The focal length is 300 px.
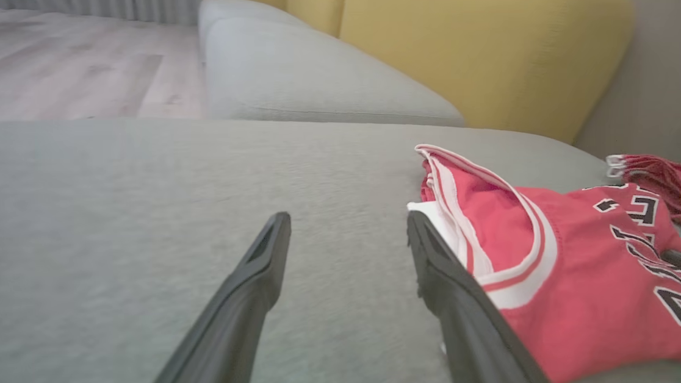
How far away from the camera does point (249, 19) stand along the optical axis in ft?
3.965

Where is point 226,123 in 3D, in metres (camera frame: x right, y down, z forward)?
(-0.122, -0.073, 0.324)

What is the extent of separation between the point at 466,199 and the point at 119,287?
0.229 m

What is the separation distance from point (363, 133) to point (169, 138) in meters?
0.206

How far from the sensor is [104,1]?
104.02 inches

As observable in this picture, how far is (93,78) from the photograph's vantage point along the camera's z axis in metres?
1.381

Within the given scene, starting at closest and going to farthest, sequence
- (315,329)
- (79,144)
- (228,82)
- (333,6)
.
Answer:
(315,329)
(79,144)
(228,82)
(333,6)

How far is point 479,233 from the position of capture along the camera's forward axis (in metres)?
0.207

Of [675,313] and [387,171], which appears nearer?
[675,313]

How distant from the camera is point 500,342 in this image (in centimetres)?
6.2

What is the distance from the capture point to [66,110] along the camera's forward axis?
1084 mm

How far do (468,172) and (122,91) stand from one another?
1562 mm

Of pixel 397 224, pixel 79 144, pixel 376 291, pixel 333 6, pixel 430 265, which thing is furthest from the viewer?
pixel 333 6

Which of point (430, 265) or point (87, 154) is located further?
point (87, 154)

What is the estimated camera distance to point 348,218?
0.212 metres

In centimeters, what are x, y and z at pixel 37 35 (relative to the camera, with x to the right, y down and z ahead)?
(-193.9, -100.1, 185.4)

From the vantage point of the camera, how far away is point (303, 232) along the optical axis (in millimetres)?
192

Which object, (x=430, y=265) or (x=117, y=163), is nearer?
(x=430, y=265)

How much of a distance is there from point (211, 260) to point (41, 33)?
9.107 feet

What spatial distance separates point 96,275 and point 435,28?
97.4 cm

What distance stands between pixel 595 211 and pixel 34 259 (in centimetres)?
35.7

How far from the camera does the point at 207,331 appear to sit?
0.062m

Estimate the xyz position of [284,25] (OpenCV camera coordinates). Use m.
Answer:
(-0.222, -0.654, 1.188)
